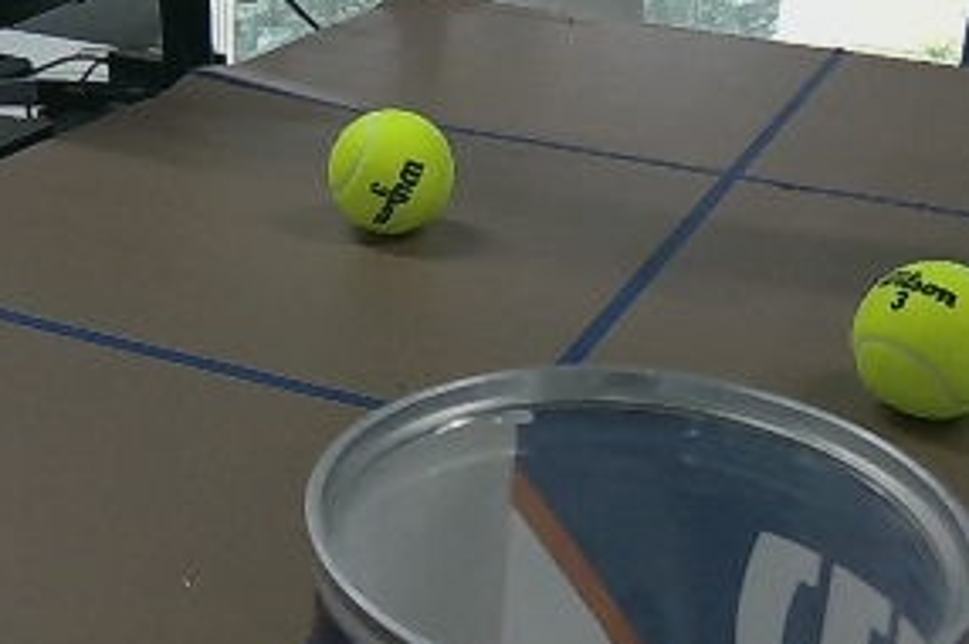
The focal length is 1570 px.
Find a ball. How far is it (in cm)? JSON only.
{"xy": [936, 320], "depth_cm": 65.3}
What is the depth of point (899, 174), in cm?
101.1
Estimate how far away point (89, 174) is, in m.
0.920
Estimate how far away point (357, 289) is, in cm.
78.7
